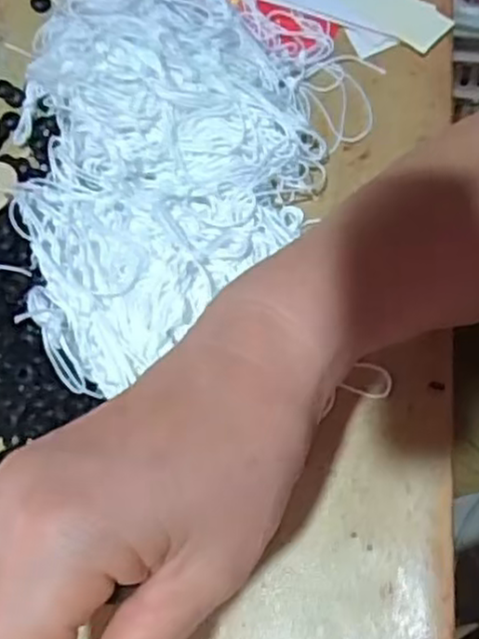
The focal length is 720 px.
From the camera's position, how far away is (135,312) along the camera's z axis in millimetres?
321

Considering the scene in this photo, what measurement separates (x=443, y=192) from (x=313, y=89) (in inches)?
5.38

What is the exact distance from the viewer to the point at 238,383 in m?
0.20

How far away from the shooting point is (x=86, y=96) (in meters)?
0.35

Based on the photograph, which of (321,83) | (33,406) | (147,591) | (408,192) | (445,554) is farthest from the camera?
(321,83)

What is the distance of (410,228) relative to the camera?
0.26 metres

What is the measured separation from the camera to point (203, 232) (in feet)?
1.08

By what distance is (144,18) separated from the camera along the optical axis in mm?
357

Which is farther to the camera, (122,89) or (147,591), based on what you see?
(122,89)

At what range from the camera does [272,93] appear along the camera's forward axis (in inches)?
14.41

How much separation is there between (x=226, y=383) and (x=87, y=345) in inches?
5.35

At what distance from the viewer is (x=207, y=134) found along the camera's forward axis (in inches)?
13.88

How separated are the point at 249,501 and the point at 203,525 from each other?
0.047ft

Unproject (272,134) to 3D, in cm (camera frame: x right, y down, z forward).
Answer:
(1.7, -8.8, 35.3)

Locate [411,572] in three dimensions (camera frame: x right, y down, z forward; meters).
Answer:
(0.073, 0.107, 0.293)

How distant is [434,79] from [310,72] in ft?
0.21

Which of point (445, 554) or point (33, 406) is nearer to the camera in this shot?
point (445, 554)

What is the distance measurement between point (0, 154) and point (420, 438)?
253 millimetres

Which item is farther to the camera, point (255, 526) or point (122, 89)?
point (122, 89)

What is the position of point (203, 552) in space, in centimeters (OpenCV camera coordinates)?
(-0.9, 6.2, 19.4)

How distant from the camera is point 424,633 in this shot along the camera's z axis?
0.928ft

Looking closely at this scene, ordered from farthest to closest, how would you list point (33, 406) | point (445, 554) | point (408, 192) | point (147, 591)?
point (33, 406)
point (445, 554)
point (408, 192)
point (147, 591)

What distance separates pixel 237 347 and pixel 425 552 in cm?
14.4
